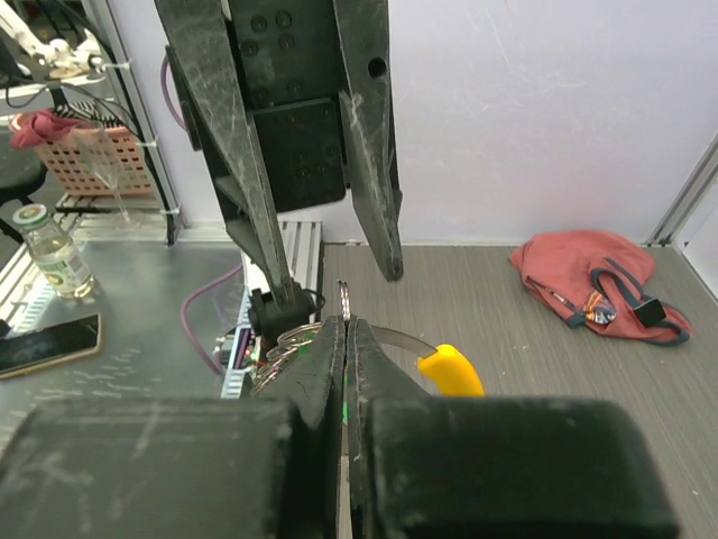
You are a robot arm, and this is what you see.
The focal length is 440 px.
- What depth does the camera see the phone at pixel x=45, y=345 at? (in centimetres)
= 69
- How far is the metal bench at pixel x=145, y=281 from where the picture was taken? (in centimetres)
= 80
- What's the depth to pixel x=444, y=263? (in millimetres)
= 836
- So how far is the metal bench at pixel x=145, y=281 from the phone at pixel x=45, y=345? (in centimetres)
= 18
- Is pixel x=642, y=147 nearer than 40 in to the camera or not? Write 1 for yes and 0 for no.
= 1
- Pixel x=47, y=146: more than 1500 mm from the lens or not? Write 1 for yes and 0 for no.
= 0
